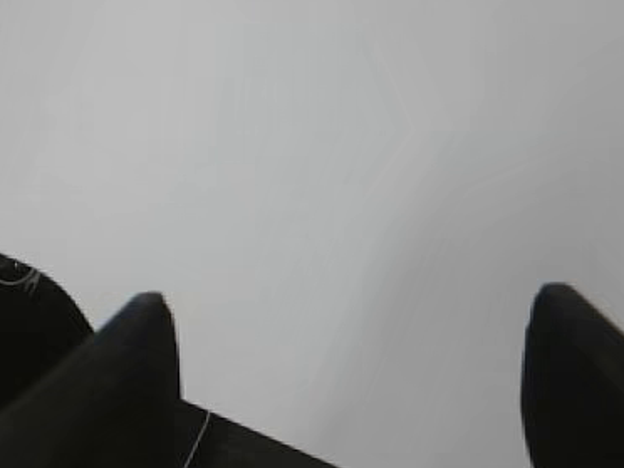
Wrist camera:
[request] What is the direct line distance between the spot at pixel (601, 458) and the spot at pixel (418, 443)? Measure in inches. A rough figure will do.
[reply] The spot at pixel (418, 443) lies at a distance from the spot at pixel (601, 458) of about 10 in.
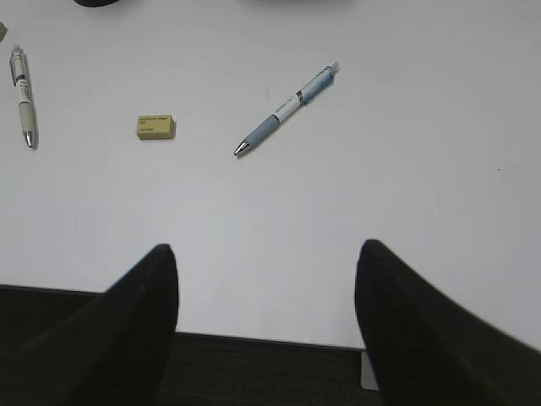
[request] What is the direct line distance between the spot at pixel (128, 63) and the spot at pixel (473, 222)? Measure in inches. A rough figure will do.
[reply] The spot at pixel (473, 222) lies at a distance from the spot at pixel (128, 63) of about 15 in.
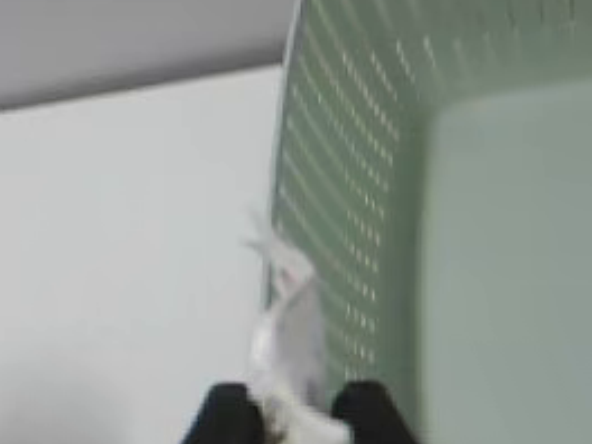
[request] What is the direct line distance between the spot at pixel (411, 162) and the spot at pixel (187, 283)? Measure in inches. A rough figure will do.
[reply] The spot at pixel (187, 283) lies at a distance from the spot at pixel (411, 162) of about 4 in.
